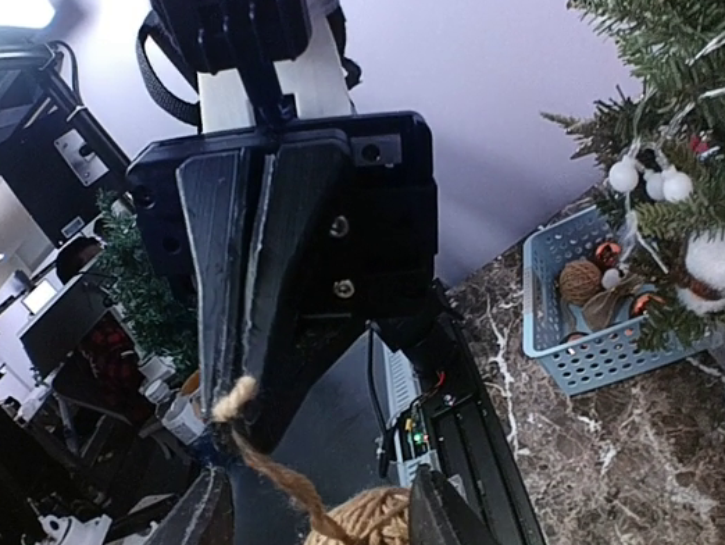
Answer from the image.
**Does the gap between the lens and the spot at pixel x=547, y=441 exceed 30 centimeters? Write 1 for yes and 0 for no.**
1

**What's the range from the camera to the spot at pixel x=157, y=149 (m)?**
0.143 meters.

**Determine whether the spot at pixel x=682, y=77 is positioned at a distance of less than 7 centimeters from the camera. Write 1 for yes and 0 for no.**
0

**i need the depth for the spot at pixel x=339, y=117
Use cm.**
15.1 centimeters.

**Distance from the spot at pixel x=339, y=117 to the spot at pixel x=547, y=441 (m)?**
0.407 meters.

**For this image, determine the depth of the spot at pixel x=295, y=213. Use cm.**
11.3 centimeters.

